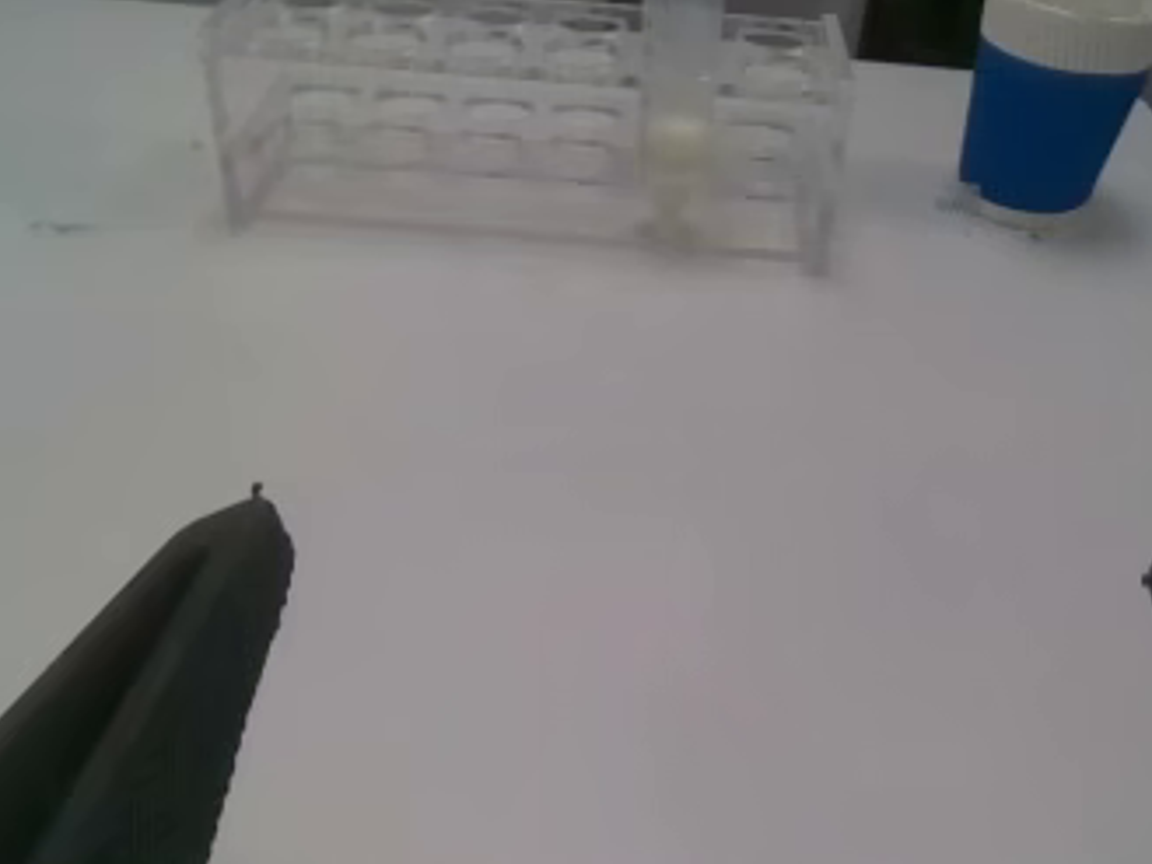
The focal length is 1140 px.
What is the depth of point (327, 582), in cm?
31.1
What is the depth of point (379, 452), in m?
0.352
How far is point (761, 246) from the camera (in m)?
0.457
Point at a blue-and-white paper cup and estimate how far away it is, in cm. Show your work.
Pixel: (1080, 15)
Edge pixels: (981, 52), (1122, 122)
Apparent span = √((1122 − 981)² + (122 − 52)²) = 157 px
Real span ≈ 6.4 cm
Depth = focal length × real span ÷ apparent span = 1140 × 6.4 ÷ 157 = 46.5 cm
